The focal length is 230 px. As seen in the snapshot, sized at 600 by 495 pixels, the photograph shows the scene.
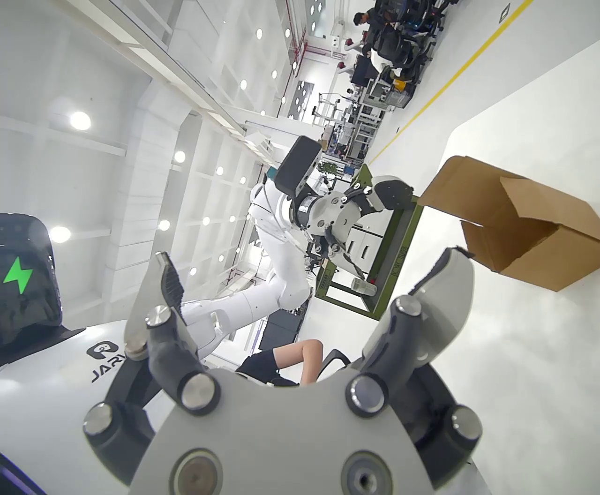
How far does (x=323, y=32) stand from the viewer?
583.2 centimetres

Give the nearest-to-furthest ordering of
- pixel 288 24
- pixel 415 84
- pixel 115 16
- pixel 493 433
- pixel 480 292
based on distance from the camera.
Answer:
pixel 493 433, pixel 480 292, pixel 115 16, pixel 415 84, pixel 288 24

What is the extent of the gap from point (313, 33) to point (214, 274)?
24.538 feet

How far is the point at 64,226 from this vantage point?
3.24 meters

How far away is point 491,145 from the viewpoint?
426mm

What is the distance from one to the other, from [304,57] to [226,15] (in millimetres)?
2891

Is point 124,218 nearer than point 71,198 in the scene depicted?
No

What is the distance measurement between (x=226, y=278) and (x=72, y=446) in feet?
23.49

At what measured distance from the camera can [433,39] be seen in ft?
10.28

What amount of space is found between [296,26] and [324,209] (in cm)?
798.3

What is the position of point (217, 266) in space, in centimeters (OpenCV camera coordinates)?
(-220.9, 80.2, 672.3)

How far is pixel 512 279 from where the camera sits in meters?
0.31

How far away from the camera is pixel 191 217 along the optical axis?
17.397 ft

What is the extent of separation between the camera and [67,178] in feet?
10.16

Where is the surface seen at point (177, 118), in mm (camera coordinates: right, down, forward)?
(-2089, -2230, 4057)

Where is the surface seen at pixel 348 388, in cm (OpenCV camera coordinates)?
(1.5, 3.9, 5.8)

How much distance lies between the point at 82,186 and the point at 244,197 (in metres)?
4.11

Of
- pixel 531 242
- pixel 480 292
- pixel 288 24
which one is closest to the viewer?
pixel 531 242

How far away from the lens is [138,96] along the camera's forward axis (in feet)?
11.78

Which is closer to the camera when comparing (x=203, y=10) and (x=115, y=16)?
(x=115, y=16)

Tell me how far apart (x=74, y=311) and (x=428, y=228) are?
16.655ft

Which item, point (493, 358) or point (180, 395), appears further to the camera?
point (493, 358)

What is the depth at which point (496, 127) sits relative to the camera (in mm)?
422
